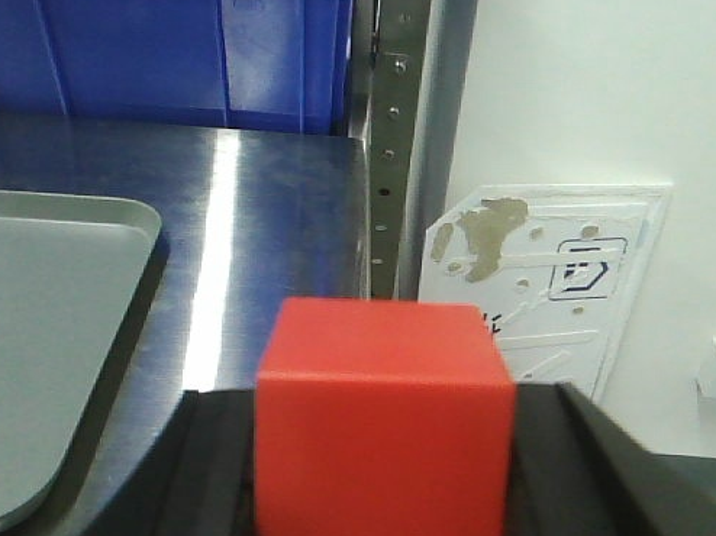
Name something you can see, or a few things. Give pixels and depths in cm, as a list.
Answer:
- red block [386, 446]: 9.2 cm

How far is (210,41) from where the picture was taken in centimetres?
54.7

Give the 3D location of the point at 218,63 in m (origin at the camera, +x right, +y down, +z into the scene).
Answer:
(-0.110, -0.162, 0.561)

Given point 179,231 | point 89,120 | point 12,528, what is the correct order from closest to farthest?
point 12,528 → point 179,231 → point 89,120

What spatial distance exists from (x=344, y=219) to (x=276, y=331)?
0.389 metres

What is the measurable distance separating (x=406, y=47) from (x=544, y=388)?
0.614 metres

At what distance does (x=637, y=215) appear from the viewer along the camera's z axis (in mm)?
904

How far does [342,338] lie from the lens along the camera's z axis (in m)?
0.103

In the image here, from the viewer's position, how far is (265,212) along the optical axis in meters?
0.496

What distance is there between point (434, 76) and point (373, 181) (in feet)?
0.493

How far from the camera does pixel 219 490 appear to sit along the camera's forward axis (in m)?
0.089

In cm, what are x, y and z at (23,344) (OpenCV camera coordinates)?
(-17.2, 3.9, 37.7)

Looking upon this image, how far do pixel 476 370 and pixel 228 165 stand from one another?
0.472 metres

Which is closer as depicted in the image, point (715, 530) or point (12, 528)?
point (715, 530)

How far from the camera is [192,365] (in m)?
0.379

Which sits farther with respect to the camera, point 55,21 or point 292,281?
point 55,21

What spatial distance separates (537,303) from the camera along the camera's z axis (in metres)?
0.970

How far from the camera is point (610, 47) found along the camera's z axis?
0.756m
